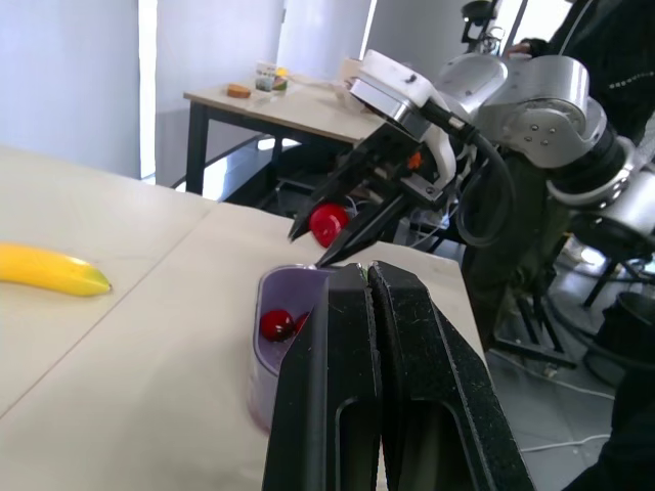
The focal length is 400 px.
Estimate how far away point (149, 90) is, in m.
1.090
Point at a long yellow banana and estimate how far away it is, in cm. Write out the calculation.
Location: (57, 271)
Edge pixels: (51, 289), (58, 253)
Size in the image = sqrt((58 - 51)**2 + (289 - 253)**2) = 37 px
Real size ~ 3.6 cm
Depth = focal length * real size / size in the image = 400 * 3.6 / 37 = 38.9 cm
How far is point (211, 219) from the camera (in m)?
0.581
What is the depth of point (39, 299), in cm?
37.6
